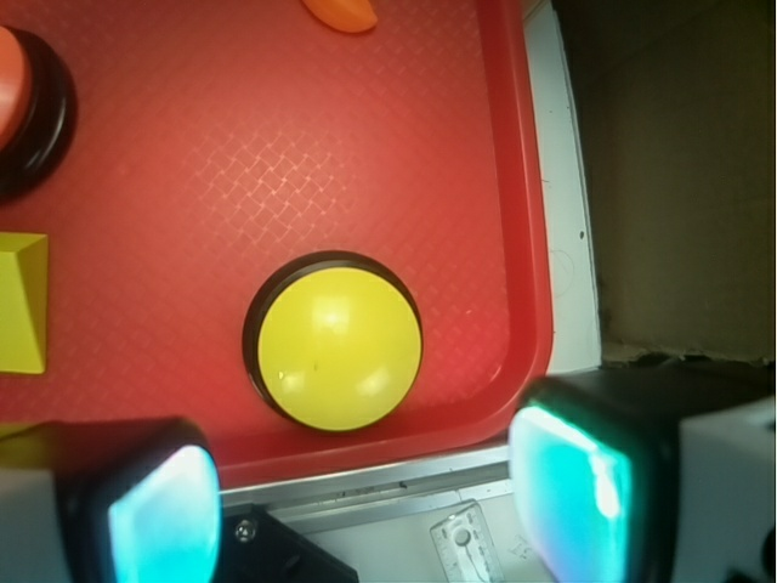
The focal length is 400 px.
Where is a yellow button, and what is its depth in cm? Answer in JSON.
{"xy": [338, 346], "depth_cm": 16.4}
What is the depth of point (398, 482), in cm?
19.6
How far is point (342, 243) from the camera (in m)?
0.20
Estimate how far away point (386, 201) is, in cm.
20.2
